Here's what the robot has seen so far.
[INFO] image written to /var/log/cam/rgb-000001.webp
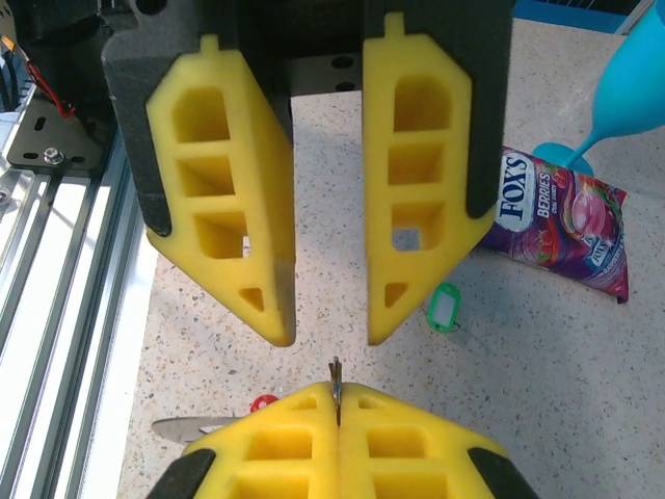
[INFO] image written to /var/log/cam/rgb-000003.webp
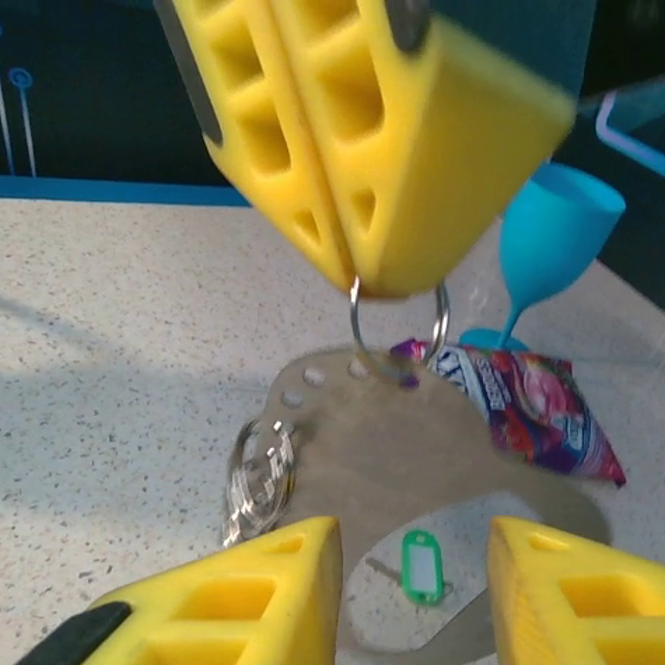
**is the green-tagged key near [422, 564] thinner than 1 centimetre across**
no

